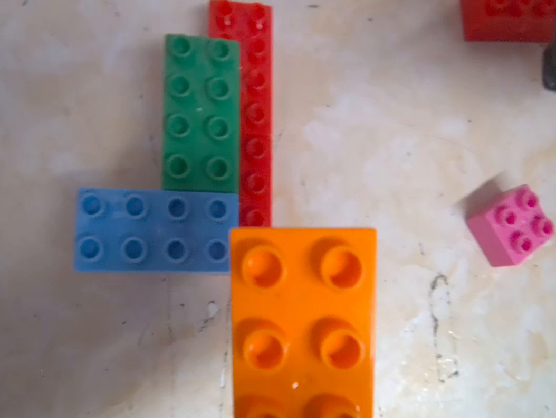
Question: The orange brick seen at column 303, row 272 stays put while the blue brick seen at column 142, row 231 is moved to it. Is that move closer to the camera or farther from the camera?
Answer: closer

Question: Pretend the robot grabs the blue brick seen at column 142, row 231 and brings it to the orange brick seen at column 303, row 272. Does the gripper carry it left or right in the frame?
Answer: right

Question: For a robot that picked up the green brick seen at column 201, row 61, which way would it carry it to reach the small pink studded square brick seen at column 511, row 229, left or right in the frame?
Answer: right

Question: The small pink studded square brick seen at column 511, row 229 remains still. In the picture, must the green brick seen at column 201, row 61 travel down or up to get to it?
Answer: down

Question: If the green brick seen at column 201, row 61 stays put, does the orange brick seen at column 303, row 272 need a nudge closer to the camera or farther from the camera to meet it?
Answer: farther

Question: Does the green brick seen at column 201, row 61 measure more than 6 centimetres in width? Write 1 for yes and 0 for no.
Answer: 0

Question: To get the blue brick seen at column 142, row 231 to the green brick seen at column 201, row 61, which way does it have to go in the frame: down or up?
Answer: up

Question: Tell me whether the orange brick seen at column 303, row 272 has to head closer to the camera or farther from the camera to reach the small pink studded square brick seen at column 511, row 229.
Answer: farther

